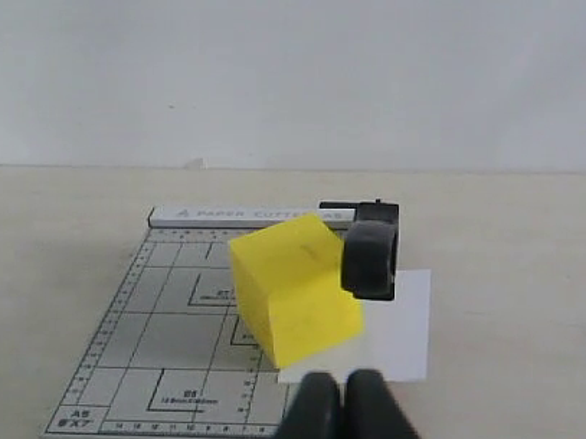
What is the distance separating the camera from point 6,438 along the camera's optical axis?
456mm

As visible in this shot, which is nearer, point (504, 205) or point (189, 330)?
point (189, 330)

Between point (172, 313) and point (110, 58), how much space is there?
0.298 m

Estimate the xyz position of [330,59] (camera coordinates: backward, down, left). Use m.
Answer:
(-0.641, -0.144, -0.034)

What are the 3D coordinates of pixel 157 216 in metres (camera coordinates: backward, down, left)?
(-0.576, -0.002, 0.107)

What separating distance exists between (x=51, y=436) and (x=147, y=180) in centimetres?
35.1

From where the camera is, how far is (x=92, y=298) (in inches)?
22.23

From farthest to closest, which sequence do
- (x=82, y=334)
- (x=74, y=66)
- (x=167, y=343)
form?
(x=74, y=66) > (x=82, y=334) > (x=167, y=343)

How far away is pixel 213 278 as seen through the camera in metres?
0.513

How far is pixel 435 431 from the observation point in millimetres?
427

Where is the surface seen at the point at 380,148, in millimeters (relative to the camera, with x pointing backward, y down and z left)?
(-686, -69, -85)

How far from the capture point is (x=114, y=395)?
0.426m

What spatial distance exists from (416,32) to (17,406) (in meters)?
0.425

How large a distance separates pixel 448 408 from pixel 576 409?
79 mm

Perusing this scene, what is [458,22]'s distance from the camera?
0.603 metres

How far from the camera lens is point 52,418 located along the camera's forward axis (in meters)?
0.416

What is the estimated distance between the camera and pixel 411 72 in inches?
25.03

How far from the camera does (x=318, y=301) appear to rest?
41.6cm

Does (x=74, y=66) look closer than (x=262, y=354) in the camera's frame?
No

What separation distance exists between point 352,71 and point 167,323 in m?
0.297

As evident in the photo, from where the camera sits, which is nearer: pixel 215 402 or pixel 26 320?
pixel 215 402

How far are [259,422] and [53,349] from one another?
0.195 m

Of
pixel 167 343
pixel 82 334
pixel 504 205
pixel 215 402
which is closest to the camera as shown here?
pixel 215 402
